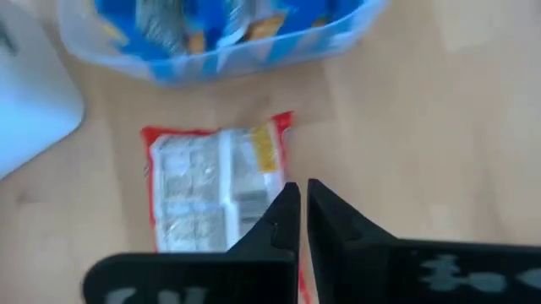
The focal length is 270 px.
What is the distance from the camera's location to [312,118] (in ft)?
0.701

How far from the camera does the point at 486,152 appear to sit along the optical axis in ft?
0.655

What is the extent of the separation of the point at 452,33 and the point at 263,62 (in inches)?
5.84

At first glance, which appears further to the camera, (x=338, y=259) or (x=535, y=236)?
(x=535, y=236)

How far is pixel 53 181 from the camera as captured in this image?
0.229 meters

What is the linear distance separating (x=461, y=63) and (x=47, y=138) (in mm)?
328

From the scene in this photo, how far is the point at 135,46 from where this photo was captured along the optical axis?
15.7 cm

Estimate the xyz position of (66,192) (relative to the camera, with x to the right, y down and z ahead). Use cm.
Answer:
(-16.9, 3.4, 22.7)

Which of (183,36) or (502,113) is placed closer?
(183,36)

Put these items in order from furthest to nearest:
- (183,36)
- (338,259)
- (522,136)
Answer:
(522,136)
(183,36)
(338,259)

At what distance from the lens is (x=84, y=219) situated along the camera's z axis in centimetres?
22.4

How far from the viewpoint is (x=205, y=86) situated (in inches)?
8.83

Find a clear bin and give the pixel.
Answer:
[228,58]

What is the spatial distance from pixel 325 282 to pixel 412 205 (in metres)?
0.154

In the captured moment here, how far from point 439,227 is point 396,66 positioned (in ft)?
0.410

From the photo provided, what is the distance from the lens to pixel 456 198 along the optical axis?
0.199 m

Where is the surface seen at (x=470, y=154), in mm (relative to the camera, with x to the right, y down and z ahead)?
(149, 1, 201)

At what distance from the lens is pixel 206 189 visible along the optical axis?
18.4 centimetres
